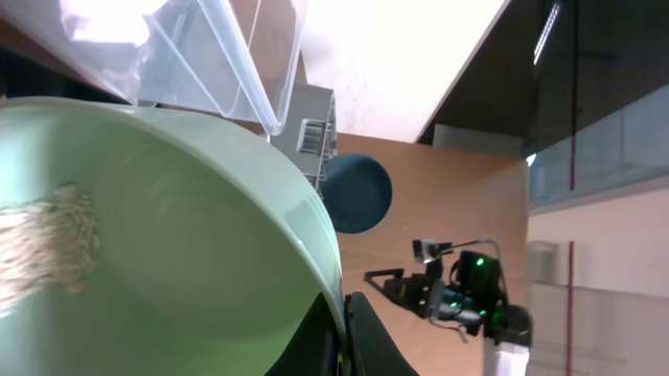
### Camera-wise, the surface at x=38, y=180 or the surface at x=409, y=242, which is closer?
the surface at x=38, y=180

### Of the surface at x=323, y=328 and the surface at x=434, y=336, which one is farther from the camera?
the surface at x=434, y=336

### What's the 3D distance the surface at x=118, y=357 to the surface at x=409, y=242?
about 105.9 cm

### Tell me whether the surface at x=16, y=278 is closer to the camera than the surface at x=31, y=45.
yes

